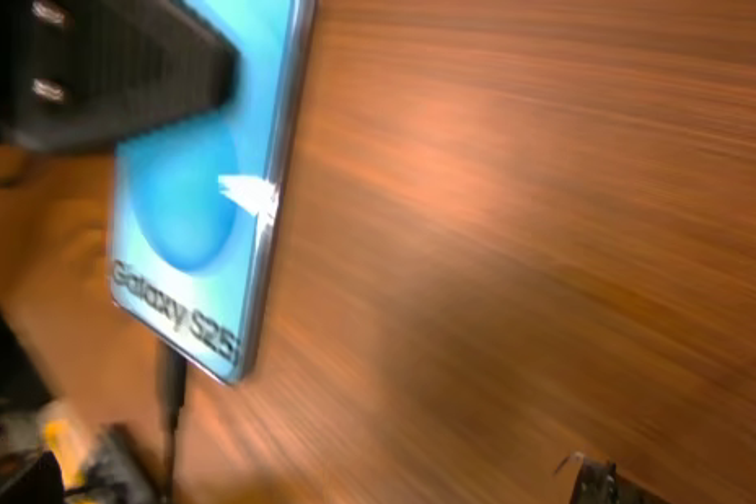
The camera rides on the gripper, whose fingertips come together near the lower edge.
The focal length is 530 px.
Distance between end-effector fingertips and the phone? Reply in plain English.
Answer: My estimate: 85mm.
